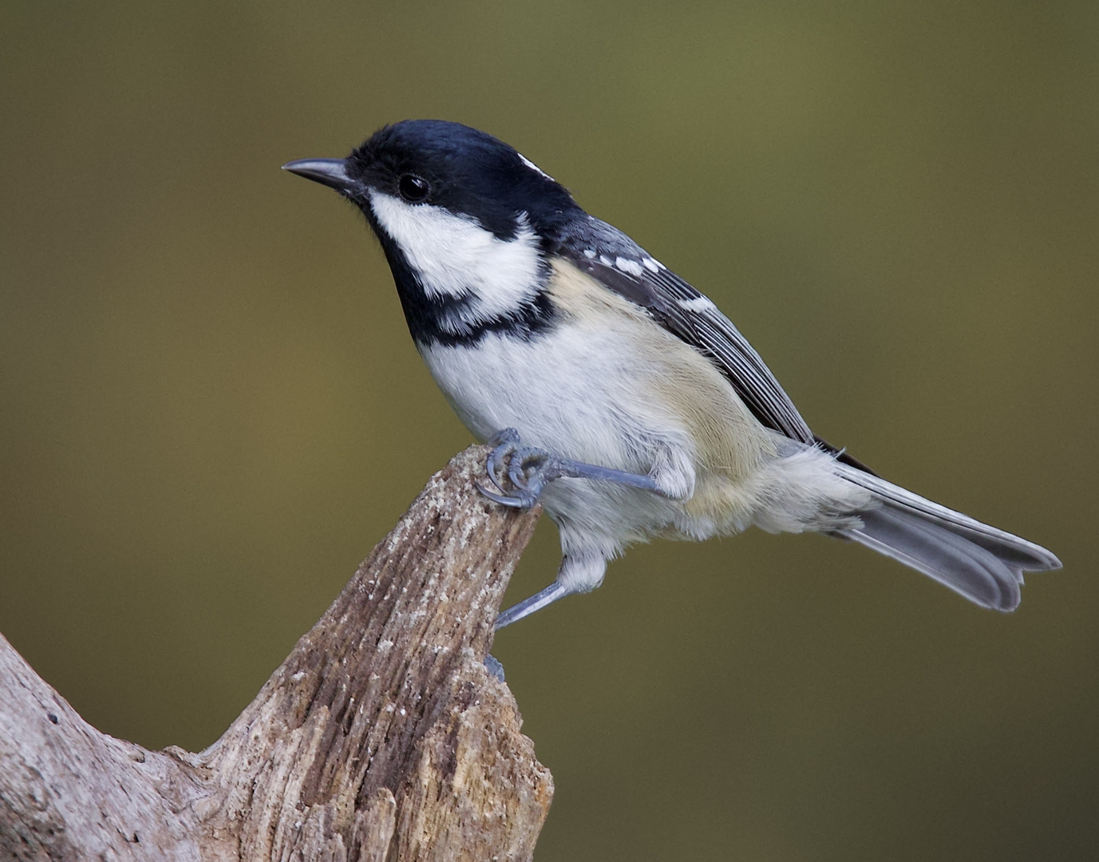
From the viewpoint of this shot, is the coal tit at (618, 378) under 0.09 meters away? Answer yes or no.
No
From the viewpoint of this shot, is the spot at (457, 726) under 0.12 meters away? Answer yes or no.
No
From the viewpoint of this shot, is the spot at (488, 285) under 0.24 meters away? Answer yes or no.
Yes
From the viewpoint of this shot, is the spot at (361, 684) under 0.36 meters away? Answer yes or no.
Yes
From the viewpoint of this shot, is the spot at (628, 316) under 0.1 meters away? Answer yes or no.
No
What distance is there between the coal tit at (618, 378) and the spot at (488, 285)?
Around 0.020 meters
